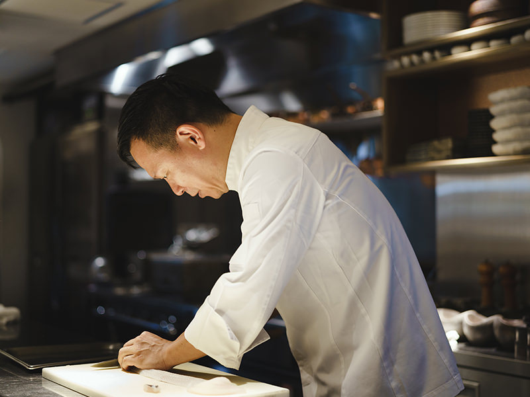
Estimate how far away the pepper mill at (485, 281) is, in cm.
254.1
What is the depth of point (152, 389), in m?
1.208
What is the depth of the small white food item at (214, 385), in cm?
120.2
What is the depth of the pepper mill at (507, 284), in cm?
247.7
